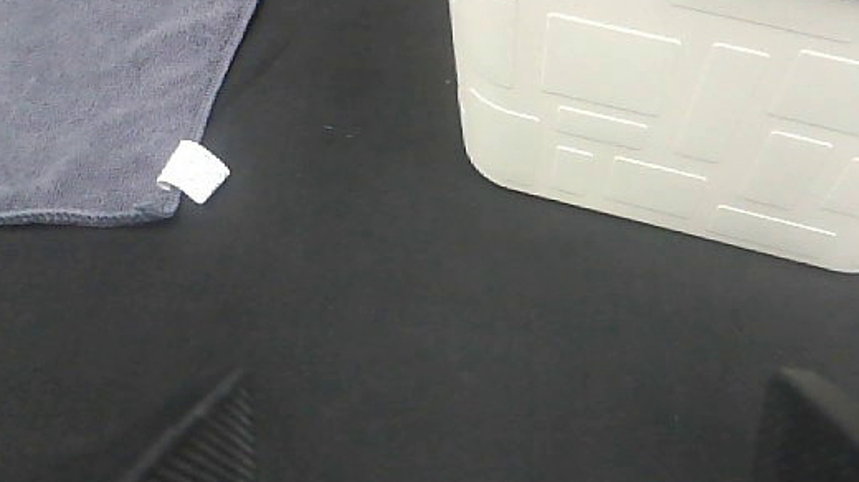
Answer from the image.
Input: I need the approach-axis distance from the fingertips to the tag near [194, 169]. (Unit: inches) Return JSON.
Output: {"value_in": 10.7}
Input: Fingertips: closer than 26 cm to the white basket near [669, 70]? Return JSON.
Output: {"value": true}
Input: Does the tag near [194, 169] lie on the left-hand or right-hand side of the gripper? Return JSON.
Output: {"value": "left"}
